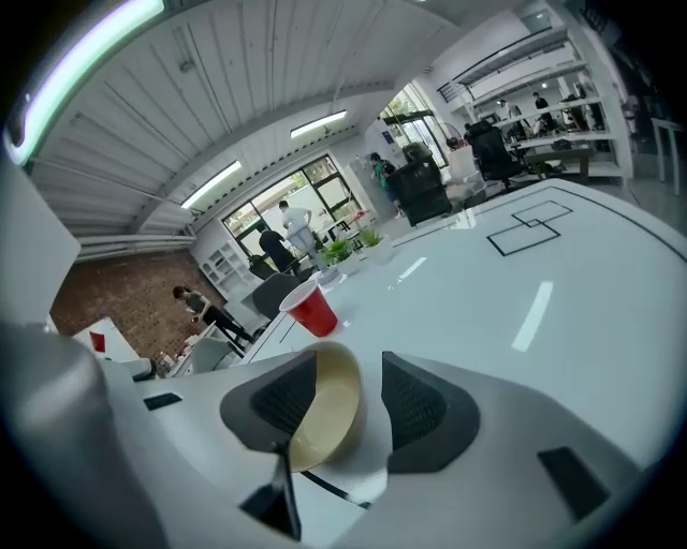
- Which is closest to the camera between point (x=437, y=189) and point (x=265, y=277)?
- Point (x=437, y=189)
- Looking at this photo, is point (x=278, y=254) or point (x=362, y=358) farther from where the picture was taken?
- Point (x=278, y=254)
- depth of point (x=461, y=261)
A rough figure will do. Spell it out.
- Twenty-one centimetres
